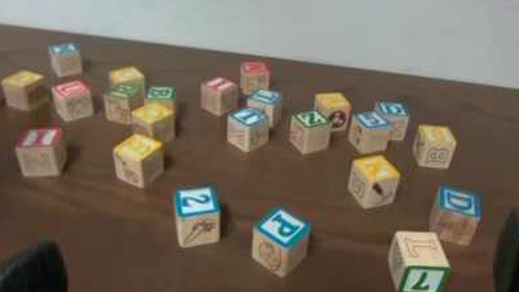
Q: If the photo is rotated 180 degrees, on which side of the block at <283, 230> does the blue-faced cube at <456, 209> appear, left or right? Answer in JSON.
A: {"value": "left"}
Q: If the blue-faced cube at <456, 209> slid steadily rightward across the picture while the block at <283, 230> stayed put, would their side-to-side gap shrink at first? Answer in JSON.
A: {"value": "no"}
